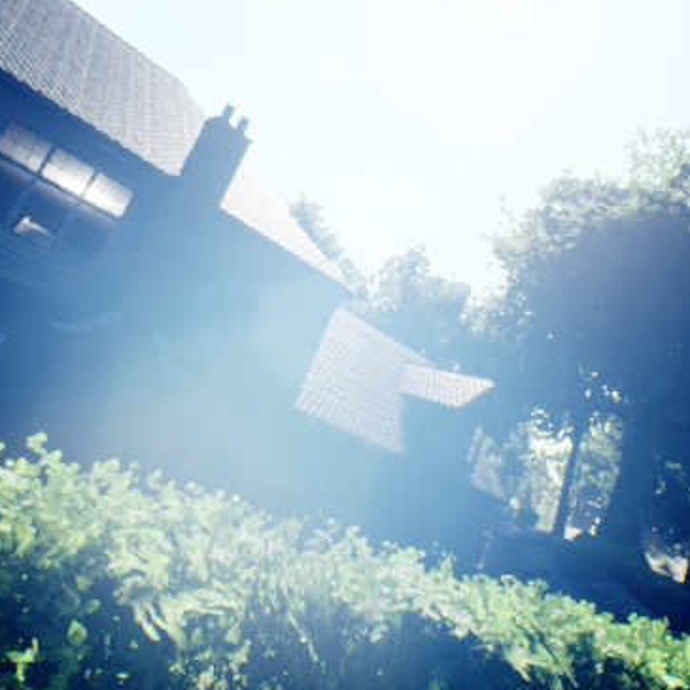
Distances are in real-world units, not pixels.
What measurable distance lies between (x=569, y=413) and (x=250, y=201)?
4015 cm

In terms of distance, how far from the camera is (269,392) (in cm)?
1593

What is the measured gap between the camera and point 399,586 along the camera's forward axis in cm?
517

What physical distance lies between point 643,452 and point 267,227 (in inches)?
1633

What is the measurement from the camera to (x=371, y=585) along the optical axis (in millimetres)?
5142

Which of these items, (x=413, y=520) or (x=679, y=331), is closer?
(x=413, y=520)

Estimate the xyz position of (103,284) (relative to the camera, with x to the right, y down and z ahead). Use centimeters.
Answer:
(-513, -135, 1285)

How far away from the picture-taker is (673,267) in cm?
3772

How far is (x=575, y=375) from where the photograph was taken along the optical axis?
153ft

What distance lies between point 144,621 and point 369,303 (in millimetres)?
68180

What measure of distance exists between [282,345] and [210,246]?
3282 millimetres

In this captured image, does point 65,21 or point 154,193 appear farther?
point 65,21

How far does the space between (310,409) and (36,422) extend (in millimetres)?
6895

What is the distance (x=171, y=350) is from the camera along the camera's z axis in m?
13.2

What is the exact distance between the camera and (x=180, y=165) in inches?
546

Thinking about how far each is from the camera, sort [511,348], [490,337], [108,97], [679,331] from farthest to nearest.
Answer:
[490,337] > [511,348] > [679,331] > [108,97]

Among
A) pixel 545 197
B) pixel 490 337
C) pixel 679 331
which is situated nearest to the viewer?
pixel 679 331

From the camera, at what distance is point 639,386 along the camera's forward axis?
1757 inches

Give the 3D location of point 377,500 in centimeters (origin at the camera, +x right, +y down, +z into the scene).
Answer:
(98, 444, 1890)

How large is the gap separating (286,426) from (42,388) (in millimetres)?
6224

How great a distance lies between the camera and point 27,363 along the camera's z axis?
1220 centimetres

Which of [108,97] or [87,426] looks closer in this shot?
[87,426]

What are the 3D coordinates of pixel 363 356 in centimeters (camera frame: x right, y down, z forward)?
(70, 27, 2189)
